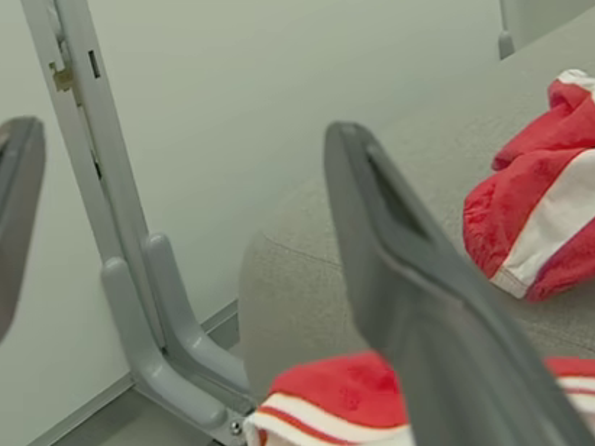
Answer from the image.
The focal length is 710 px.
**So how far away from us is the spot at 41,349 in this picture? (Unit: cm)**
84.2

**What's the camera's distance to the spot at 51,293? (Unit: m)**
0.836

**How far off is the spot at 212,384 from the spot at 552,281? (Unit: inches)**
21.3

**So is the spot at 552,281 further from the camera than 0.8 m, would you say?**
nope

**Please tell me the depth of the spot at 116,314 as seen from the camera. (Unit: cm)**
90.2

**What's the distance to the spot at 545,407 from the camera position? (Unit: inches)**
2.8

